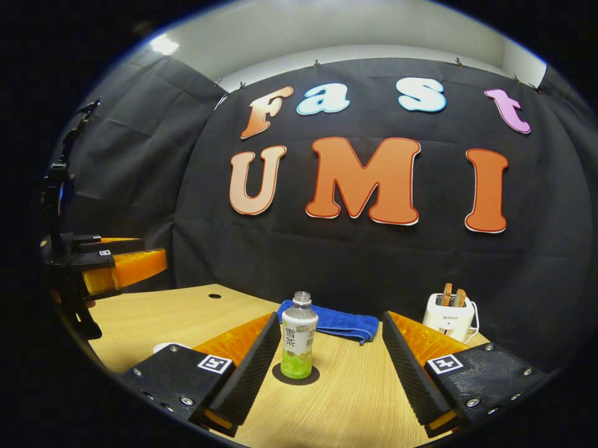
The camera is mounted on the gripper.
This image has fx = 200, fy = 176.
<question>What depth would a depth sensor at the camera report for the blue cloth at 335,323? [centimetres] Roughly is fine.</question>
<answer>49</answer>
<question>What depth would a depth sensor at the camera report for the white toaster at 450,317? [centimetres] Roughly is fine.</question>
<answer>27</answer>
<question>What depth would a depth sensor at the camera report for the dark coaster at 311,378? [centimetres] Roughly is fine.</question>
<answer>27</answer>
